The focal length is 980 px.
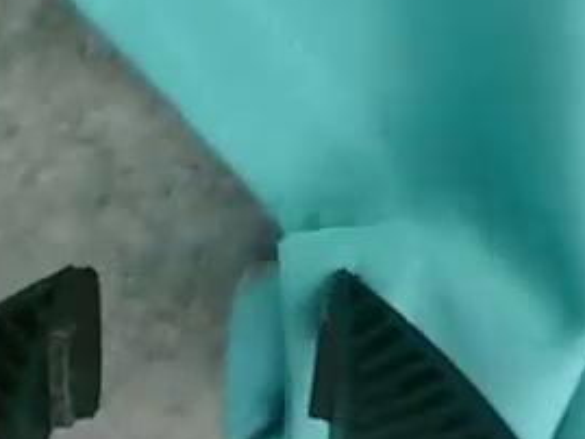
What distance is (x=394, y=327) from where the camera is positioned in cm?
12.4

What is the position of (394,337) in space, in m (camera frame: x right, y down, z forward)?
(0.012, 0.014, 0.121)

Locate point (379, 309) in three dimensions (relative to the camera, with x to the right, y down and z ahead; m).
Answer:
(0.011, 0.011, 0.127)

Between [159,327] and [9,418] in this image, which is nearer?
[9,418]

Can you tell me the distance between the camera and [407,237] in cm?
14.4

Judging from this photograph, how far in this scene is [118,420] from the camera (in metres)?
0.164

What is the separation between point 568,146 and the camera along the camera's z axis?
139 millimetres

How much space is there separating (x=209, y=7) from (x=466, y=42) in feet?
0.114

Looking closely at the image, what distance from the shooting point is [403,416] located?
106 millimetres

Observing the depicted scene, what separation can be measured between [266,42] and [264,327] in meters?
0.047

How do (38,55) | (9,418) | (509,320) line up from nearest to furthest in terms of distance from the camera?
(9,418), (38,55), (509,320)

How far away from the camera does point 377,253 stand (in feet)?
0.472

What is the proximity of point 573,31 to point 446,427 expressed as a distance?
5.7 centimetres

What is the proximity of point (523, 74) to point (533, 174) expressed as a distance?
14mm

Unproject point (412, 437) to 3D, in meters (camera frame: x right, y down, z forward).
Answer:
(0.012, 0.022, 0.103)

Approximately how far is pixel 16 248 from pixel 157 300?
23 mm

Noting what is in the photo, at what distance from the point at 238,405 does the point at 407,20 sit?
6.9cm

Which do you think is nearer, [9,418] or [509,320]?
[9,418]

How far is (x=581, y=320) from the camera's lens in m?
0.148

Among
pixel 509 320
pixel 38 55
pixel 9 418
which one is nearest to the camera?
pixel 9 418

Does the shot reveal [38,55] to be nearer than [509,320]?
Yes

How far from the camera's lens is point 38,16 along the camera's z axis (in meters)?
0.125

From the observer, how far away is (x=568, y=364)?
0.499ft
